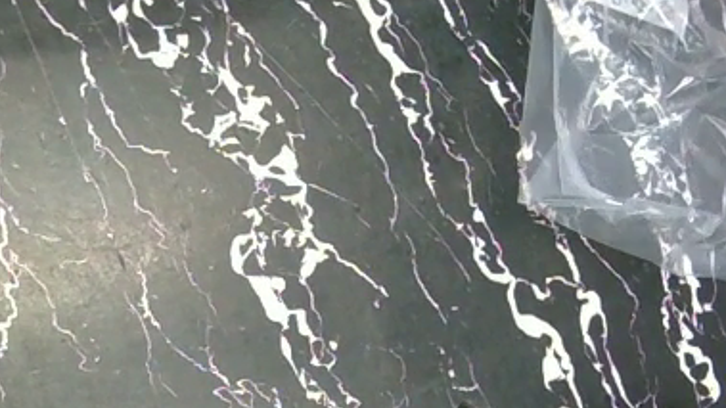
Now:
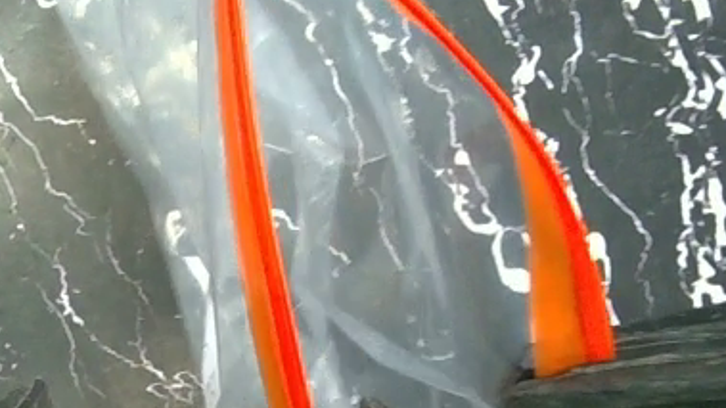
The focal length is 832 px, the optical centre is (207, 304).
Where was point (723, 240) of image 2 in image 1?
[697, 307]
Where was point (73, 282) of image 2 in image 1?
[153, 288]
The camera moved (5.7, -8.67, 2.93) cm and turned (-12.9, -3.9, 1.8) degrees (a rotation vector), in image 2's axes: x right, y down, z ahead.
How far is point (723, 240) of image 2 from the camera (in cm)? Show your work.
Match in image 1: (697, 307)
Lens distortion: small
Corrected for the turn = (697, 307) rotated by (12.9, 3.9, -1.8) degrees = (789, 95)
Shift in y = 95 - 240 = -145 px
Pixels from centre = 95 - 304 = -209 px
Depth = (focal length * move down - pixels from centre * move ahead) / shift = (832 * (-8.67) - (-209) * 2.93) / (-145) = (-7213.44 - (-612.37)) / (-145) = -6601.07 / (-145) = 45.5 cm
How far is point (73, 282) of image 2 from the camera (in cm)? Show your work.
Match in image 1: (153, 288)
Lens distortion: small
Corrected for the turn = (153, 288) rotated by (12.9, 3.9, -1.8) degrees = (206, 98)
Shift in y = 98 - 282 = -184 px
Pixels from centre = 98 - 304 = -206 px
Depth = (focal length * move down - pixels from centre * move ahead) / shift = (832 * (-8.67) - (-206) * 2.93) / (-184) = (-7213.44 - (-603.58)) / (-184) = -6609.86 / (-184) = 35.9 cm
